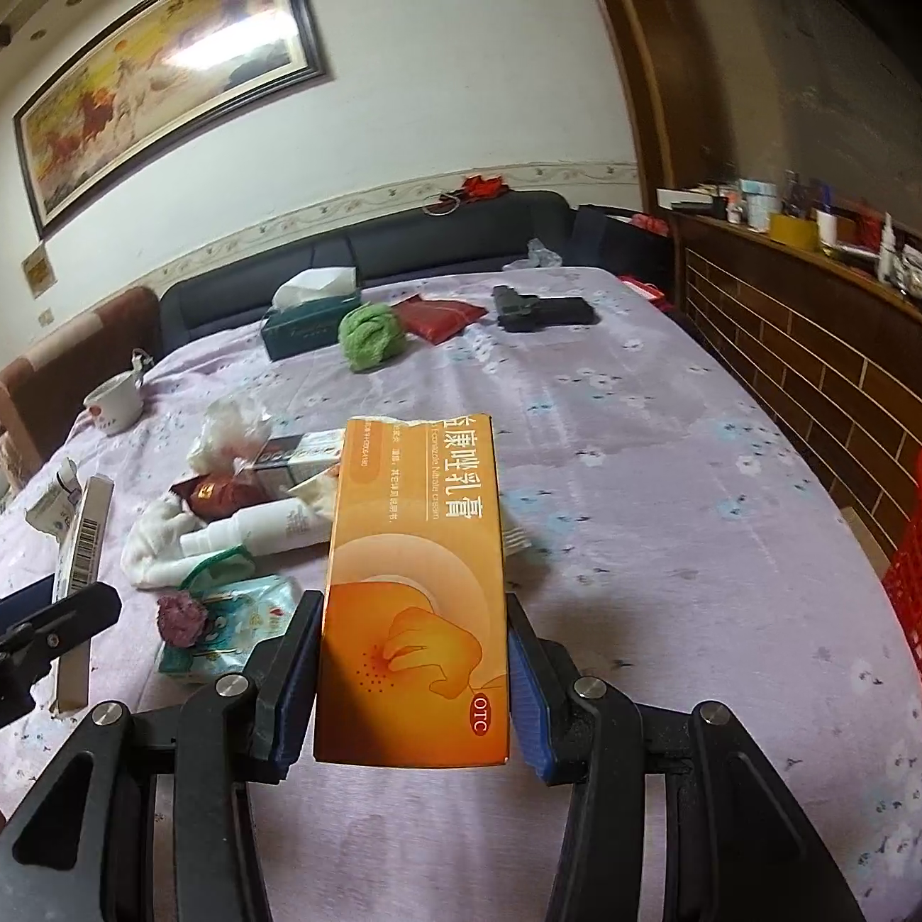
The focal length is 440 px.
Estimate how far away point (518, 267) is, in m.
1.262
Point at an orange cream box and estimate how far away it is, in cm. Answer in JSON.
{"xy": [413, 689], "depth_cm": 9.4}
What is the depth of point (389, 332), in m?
0.448
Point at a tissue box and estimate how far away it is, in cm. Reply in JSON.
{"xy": [302, 328], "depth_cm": 54.1}
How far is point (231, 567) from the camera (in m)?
0.231
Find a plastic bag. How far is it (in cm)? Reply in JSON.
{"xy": [235, 427], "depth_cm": 28.2}
